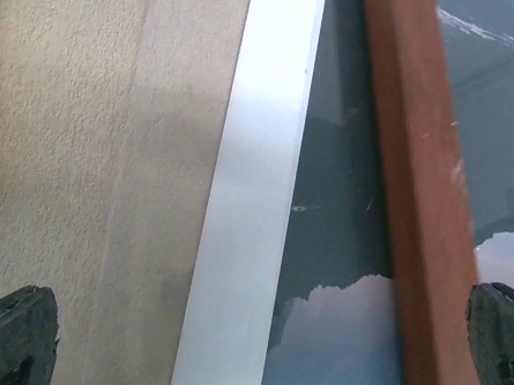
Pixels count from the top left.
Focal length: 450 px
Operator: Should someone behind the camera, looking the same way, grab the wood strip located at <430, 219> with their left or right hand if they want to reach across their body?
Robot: left
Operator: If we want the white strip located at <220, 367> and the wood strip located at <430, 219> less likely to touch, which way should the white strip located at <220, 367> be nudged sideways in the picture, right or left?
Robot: left
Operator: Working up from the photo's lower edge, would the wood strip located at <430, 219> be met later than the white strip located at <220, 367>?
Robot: yes
